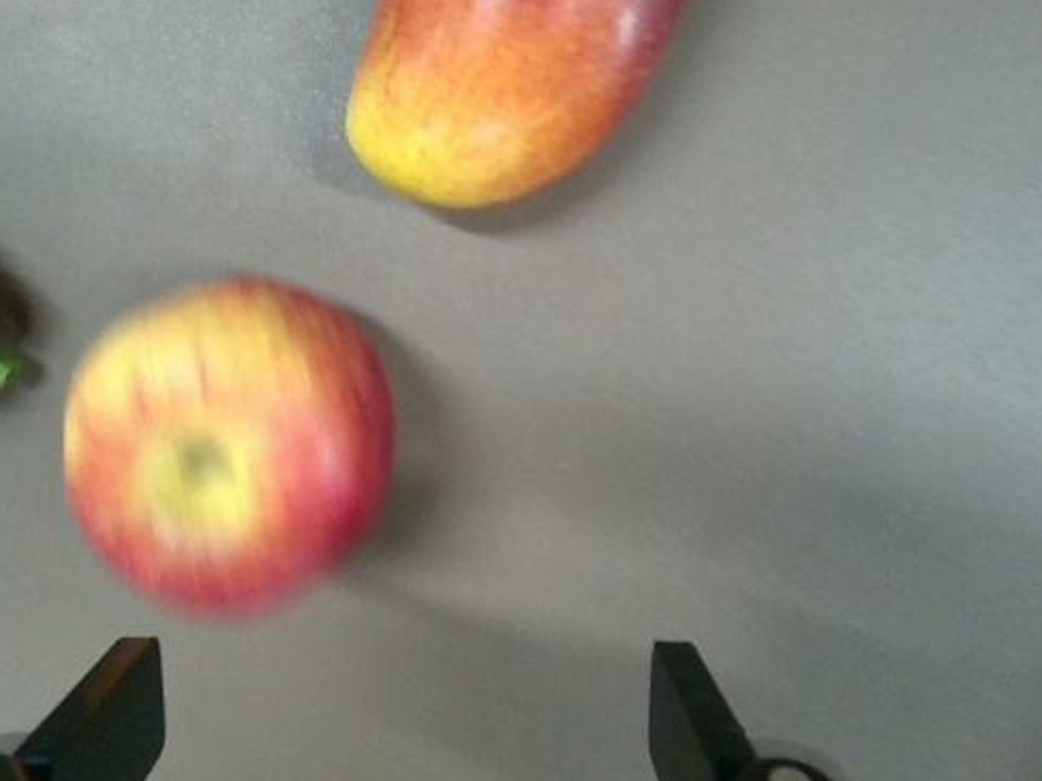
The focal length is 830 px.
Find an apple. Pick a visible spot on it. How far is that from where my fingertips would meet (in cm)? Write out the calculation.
Where the fingertips would meet: pixel (406, 686), depth ≈ 16.4 cm
Apple: pixel (230, 429), depth ≈ 16.6 cm
Forward = object depth − fingertip depth = 16.6 − 16.4 = 0.2 cm
Right of the fingertips ≈ -3.5 cm
Down from the fingertips ≈ -5.1 cm
Distance = √(forward² + right² + down²) = √(0.2² + (-3.5)² + (-5.1)²) = 6.2 cm
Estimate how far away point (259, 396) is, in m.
0.166
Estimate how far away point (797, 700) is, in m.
0.229
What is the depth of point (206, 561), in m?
0.170
